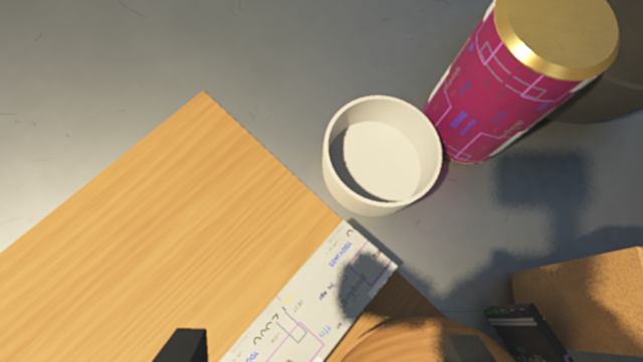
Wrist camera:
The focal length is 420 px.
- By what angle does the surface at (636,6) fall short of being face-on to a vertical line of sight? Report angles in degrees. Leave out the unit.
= 78
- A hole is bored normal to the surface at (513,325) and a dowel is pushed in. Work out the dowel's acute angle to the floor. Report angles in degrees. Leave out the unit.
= 0
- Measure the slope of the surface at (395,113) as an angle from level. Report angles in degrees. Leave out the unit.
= 86
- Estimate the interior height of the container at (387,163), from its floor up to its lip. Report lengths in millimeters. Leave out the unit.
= 30
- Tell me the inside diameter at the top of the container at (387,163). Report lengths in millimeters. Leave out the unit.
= 72
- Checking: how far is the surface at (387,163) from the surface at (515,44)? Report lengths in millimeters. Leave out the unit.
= 120
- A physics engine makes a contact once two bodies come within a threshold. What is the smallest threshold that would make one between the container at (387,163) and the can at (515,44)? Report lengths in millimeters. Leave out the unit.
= 10
